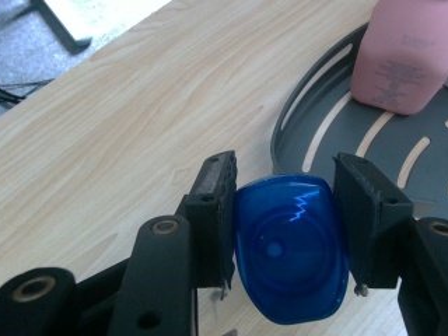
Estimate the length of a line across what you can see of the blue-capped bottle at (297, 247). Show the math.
Real span ≈ 3.3 cm
Edge pixels: (237, 258), (344, 240)
Span in pixels = √((344 - 237)² + (258 - 240)²) = 109 px
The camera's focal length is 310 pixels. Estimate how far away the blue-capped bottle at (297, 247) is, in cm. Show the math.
Distance from the camera = focal length · real span / span in pixels = 310 · 3.3 / 109 = 9.4 cm
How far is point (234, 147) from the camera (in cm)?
28.5
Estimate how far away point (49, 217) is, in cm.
27.4
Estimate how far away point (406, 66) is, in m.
0.221
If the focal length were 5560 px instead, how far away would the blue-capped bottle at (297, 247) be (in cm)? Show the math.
Distance from the camera = focal length · real span / span in pixels = 5560 · 3.3 / 109 = 168.3 cm
